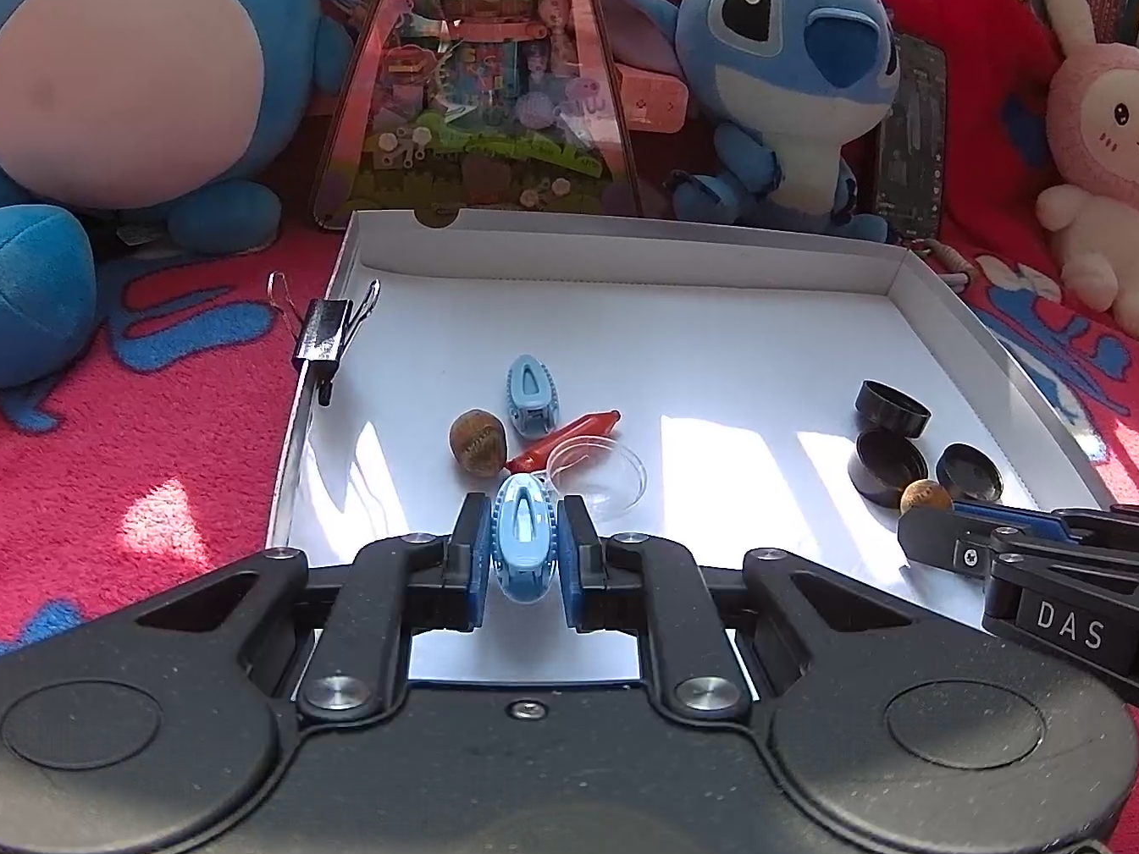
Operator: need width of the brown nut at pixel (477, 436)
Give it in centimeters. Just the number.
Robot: 1.8
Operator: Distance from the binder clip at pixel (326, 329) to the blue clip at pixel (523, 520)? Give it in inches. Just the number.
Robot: 4.0
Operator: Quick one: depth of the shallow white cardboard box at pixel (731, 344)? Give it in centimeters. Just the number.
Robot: 27.6
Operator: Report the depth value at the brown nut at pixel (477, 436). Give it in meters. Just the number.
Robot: 0.196
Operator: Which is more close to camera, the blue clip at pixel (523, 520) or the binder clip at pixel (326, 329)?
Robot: blue clip
